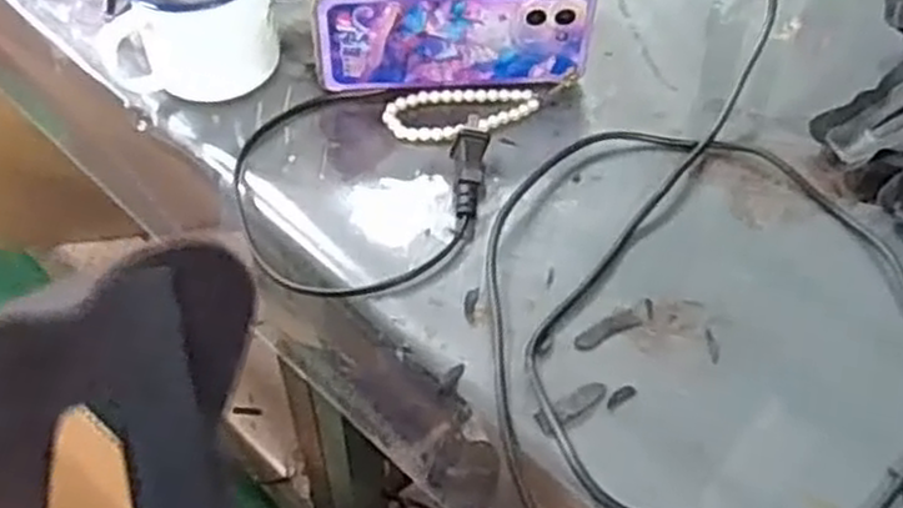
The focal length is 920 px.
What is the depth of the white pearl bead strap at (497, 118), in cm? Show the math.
Endpoints: (381, 119), (540, 107)
Real span ≈ 9.9 cm
Span in pixels = √((540 − 381)² + (119 − 107)²) = 159 px
Distance from the camera = focal length × real span ÷ span in pixels = 920 × 9.9 ÷ 159 = 57.3 cm
